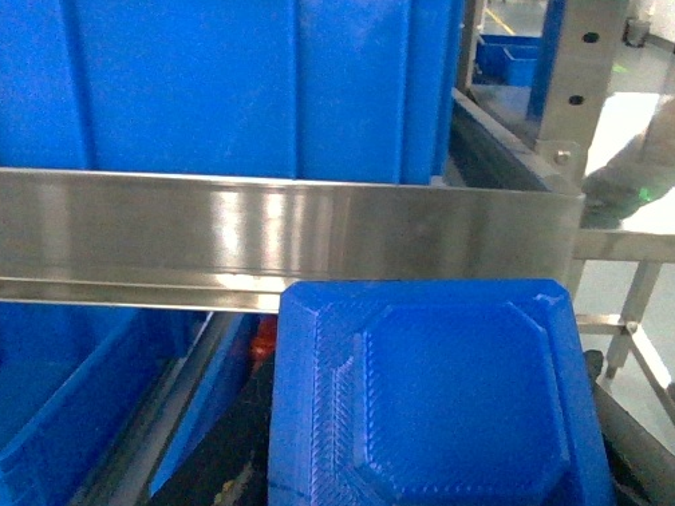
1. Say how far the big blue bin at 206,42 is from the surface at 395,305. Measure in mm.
Approximately 300 mm.
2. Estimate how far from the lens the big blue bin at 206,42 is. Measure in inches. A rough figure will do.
Approximately 13 in.
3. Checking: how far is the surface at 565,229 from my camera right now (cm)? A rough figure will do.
Approximately 35 cm.
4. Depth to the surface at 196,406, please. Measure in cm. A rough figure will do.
Approximately 73 cm.
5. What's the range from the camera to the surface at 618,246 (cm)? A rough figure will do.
Approximately 60 cm.
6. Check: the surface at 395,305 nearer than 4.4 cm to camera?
No.
